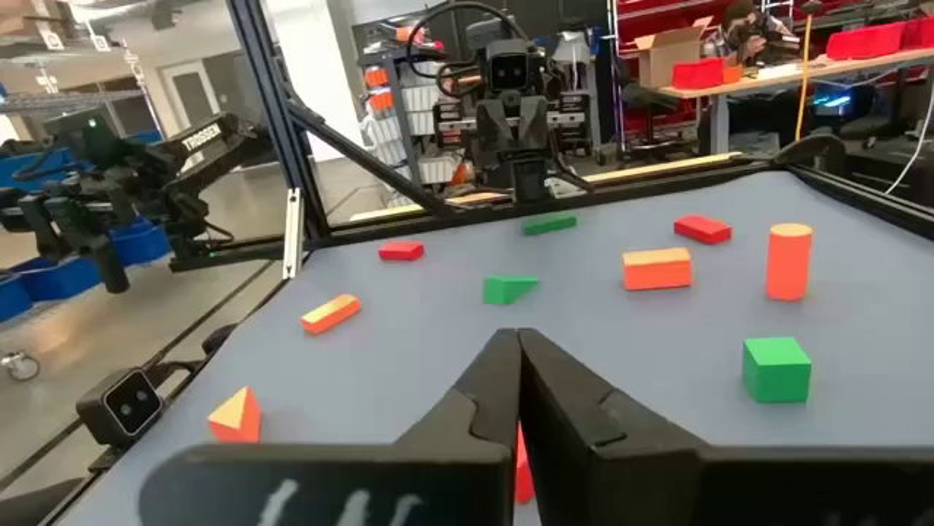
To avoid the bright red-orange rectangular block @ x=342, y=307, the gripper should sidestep right.
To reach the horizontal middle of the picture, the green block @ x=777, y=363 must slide left.
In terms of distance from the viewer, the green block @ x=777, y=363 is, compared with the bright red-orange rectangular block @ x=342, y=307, closer.
